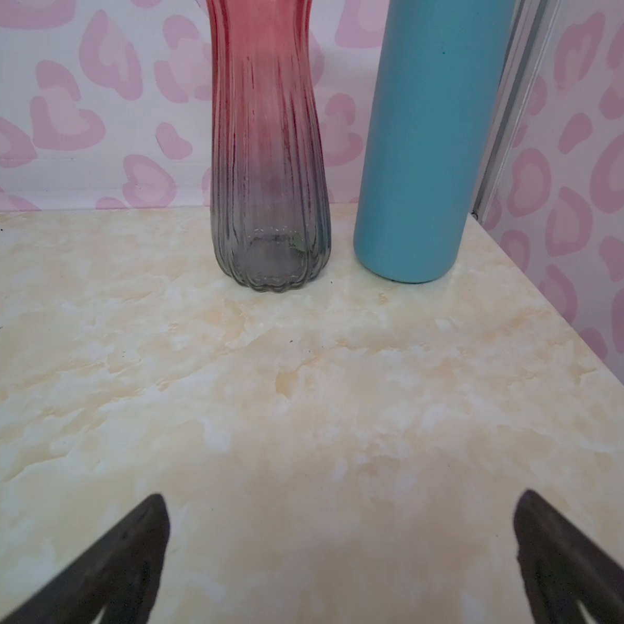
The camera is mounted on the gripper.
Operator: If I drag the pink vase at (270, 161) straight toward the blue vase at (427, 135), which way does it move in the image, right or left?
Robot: right
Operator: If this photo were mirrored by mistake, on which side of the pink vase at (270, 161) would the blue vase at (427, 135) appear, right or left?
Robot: left
